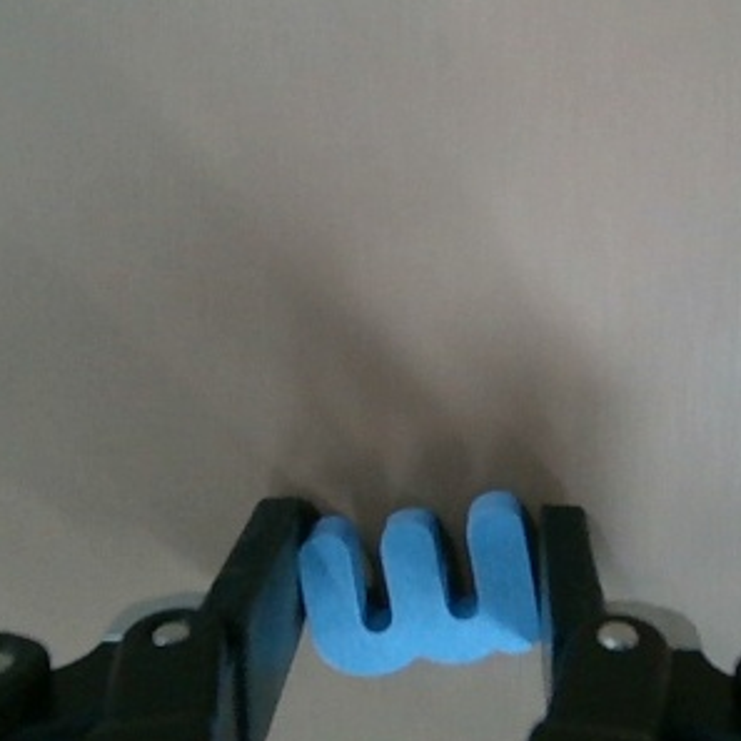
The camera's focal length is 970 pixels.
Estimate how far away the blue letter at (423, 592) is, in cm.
15.0
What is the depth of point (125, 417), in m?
0.155
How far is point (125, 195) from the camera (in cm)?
15.1
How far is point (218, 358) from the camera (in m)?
0.154
